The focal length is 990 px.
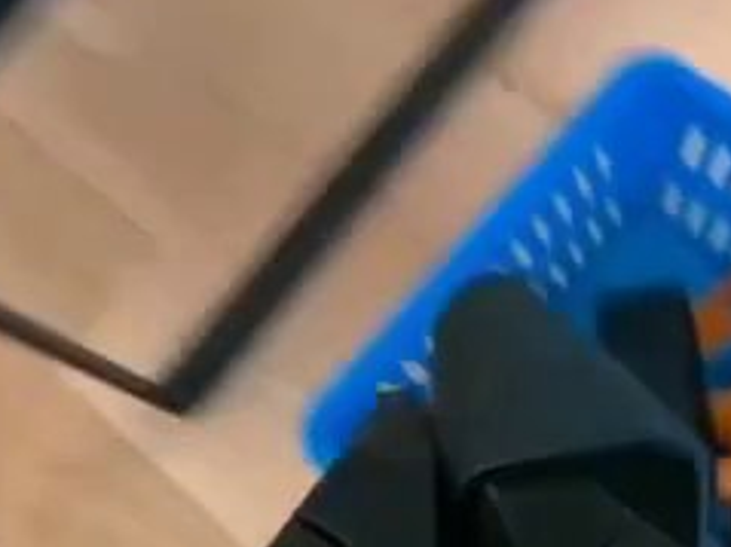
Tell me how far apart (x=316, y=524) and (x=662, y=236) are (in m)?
0.198

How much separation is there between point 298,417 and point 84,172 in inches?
3.95

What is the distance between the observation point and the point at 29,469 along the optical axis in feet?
0.883

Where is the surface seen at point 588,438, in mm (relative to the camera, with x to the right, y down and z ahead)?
(19, 14, 86)

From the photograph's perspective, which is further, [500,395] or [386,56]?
[386,56]

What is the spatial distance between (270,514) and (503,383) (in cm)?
16.7

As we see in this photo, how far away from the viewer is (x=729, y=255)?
0.242 meters

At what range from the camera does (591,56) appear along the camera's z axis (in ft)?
0.906

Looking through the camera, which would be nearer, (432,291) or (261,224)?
(432,291)

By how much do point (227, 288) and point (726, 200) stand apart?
131 mm

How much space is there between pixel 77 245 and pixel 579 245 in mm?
143

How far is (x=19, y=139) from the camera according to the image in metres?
0.301

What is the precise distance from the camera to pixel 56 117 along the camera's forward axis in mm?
301

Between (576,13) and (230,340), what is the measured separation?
0.133 metres

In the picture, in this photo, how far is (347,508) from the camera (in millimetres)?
76

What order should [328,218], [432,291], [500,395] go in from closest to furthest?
[500,395], [432,291], [328,218]

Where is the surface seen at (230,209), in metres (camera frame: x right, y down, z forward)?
(-0.038, -0.018, 0.282)

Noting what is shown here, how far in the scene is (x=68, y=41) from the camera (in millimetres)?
309

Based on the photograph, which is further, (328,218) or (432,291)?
(328,218)

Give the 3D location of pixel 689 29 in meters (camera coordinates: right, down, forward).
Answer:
(0.089, -0.067, 0.273)

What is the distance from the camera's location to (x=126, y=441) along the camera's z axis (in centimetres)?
26.6

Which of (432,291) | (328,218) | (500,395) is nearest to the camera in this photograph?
(500,395)

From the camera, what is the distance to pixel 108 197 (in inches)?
11.42
